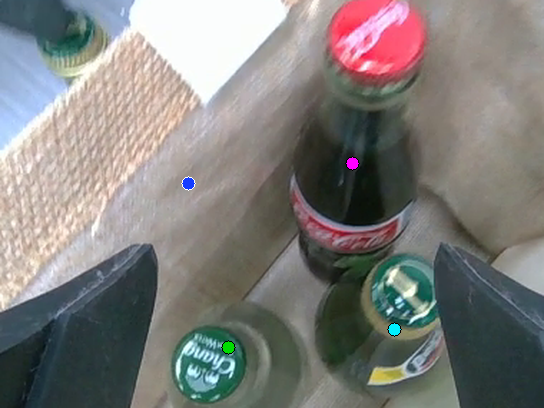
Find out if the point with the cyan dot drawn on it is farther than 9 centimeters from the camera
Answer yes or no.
yes
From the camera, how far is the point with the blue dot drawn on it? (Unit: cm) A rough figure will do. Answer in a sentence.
The depth is 19 centimeters.
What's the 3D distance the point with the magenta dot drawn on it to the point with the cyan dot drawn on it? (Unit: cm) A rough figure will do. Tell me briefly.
Close to 6 centimeters.
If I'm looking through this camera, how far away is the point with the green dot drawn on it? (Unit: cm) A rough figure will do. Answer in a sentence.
I'd say 20 centimeters.
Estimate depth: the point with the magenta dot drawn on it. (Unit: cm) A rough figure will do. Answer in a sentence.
It's 20 centimeters away.
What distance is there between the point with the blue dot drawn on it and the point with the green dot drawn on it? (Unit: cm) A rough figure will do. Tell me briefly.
Looks like 6 centimeters.
